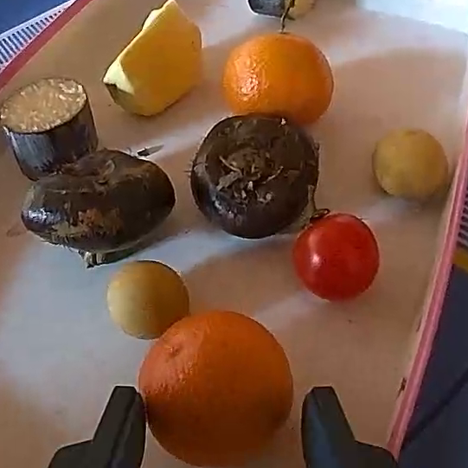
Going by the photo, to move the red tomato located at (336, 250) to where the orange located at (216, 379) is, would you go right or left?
left
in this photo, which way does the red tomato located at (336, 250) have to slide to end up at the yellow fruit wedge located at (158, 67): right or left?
left
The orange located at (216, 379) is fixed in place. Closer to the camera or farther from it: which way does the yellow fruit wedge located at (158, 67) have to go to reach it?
closer
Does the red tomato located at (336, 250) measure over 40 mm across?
No
